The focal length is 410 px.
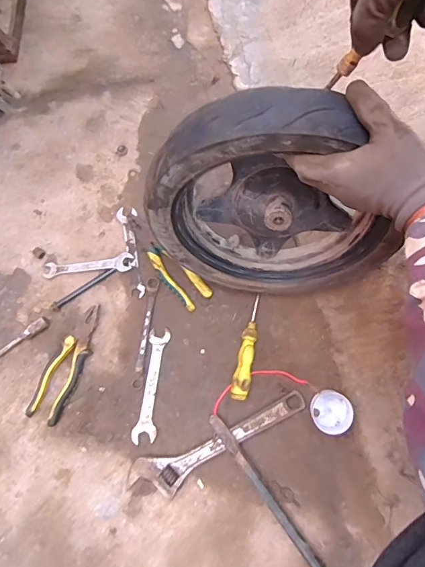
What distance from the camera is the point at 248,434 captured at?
2.131 feet

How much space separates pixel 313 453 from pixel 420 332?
335mm

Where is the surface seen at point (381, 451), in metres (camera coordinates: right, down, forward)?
(0.251, 0.247, 0.619)

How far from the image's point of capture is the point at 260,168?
51.2 centimetres

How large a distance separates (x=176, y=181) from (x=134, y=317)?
312mm

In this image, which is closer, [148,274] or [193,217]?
[193,217]

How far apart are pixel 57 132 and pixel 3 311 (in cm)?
33.7

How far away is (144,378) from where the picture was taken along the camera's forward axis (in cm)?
68.4

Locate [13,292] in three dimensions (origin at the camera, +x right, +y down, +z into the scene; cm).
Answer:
(-33.5, 1.3, 71.9)

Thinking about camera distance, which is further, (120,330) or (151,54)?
(151,54)

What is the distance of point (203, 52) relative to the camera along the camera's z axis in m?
0.778

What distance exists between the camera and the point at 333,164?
0.395 metres

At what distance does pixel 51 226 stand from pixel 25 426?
331 millimetres

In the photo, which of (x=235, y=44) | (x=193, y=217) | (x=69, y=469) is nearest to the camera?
(x=193, y=217)

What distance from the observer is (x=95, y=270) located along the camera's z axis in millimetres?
710

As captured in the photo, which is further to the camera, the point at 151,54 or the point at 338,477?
the point at 151,54

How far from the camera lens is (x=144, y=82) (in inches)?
30.67

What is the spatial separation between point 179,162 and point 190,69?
444 millimetres

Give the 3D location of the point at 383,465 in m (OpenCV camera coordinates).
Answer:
(0.254, 0.267, 0.618)

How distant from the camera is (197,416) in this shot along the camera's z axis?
2.227 feet

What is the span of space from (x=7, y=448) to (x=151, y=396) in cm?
23.3

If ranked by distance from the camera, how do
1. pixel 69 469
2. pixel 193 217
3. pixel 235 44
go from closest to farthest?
pixel 193 217 → pixel 69 469 → pixel 235 44

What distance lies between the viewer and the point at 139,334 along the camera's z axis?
0.699 meters
